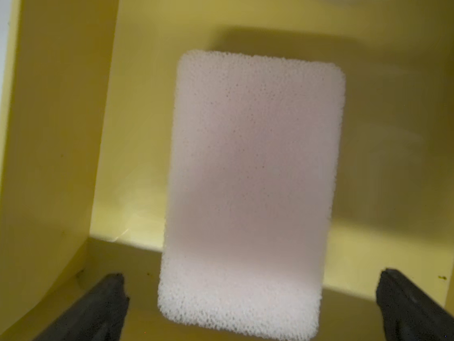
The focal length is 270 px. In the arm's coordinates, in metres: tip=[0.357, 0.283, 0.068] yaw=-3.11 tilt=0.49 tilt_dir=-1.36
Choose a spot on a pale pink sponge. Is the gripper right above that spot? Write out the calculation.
Pale pink sponge: pixel (252, 188)
Going straight down, the gripper lands at: (255, 260)
Error right in the picture ≈ -0.002 m
Error up in the picture ≈ 0.028 m
Picture right, in the arm's axes = (cos(yaw), sin(yaw)) = (cos(-3.11), sin(-3.11)) = (-1.000, -0.032)
Picture up, in the arm's axes = (-sin(yaw), cos(yaw)) = (0.032, -1.000)
Move = error right · picture right + error up · picture up = -0.002 · (-1.000, -0.032) + 0.028 · (0.032, -1.000) = (0.003, -0.028) m
New position = tip + move = (0.357, 0.283) + (0.003, -0.028) = (0.360, 0.255) m
Length of the move = √(0.003² + (-0.028)²) = 0.028 m
Lined up (within 0.02 m)? 0.028 ≥ 0.02, so no
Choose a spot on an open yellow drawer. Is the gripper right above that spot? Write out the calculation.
Open yellow drawer: pixel (55, 104)
Going straight down, the gripper lands at: (255, 260)
Error right in the picture ≈ -0.082 m
Error up in the picture ≈ 0.061 m
Picture right, in the arm's axes = (cos(yaw), sin(yaw)) = (cos(-3.11), sin(-3.11)) = (-1.000, -0.032)
Picture up, in the arm's axes = (-sin(yaw), cos(yaw)) = (0.032, -1.000)
Move = error right · picture right + error up · picture up = -0.082 · (-1.000, -0.032) + 0.061 · (0.032, -1.000) = (0.084, -0.058) m
New position = tip + move = (0.357, 0.283) + (0.084, -0.058) = (0.441, 0.225) m
Length of the move = √(0.084² + (-0.058)²) = 0.102 m
Lined up (within 0.02 m)? 0.102 ≥ 0.02, so no
